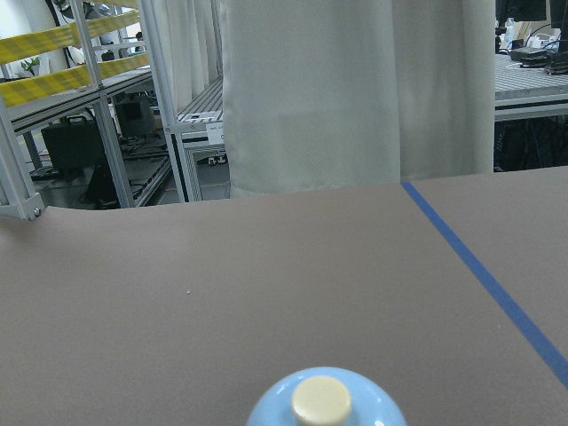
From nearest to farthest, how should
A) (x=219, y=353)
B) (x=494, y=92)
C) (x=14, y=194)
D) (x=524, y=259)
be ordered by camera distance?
(x=219, y=353)
(x=524, y=259)
(x=14, y=194)
(x=494, y=92)

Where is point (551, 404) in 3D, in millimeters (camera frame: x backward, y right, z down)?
(-179, 117, 83)

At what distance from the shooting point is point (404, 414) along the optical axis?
0.600 feet

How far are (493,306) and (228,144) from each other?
79.4 centimetres

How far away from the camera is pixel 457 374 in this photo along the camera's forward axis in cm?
20.0

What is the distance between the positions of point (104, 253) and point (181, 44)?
0.98m

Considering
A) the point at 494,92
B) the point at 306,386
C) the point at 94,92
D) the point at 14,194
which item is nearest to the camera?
the point at 306,386

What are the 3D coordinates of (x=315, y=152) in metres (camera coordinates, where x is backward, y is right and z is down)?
(-0.987, 0.075, -0.150)

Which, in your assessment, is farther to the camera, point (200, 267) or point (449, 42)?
point (449, 42)

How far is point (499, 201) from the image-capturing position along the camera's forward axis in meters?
0.37

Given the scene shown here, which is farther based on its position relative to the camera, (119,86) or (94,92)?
(119,86)

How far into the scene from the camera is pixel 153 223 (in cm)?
39.9

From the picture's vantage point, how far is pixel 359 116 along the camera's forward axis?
0.93 meters

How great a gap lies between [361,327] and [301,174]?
0.78m

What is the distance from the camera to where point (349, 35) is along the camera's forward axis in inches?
34.34

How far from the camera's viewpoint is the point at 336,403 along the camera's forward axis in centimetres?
13.6

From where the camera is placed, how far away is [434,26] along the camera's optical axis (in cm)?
88.2

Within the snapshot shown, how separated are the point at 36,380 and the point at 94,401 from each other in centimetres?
4.3

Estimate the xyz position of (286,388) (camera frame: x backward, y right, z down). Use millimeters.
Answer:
(-149, 1, 63)

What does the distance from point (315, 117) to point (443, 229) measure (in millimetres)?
663

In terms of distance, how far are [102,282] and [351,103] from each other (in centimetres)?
74.4

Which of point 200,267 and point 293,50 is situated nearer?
point 200,267

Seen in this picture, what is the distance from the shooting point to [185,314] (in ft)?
0.87
